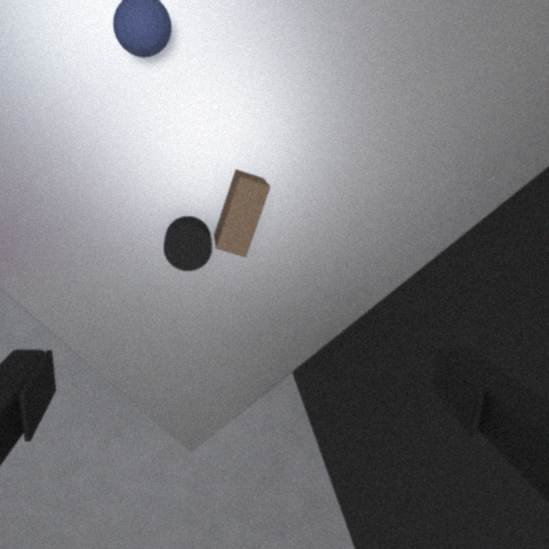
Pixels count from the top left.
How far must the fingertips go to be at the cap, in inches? 12.3 inches.
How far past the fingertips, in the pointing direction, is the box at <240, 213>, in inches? 11.5 inches.
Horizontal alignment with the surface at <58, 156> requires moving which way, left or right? Left.
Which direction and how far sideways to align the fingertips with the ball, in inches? Left: 2.1 inches.
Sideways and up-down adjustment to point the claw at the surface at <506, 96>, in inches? Right: 9.5 inches, up: 2.4 inches.
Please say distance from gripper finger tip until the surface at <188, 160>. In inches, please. 13.2 inches.
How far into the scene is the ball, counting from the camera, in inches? 14.3 inches.
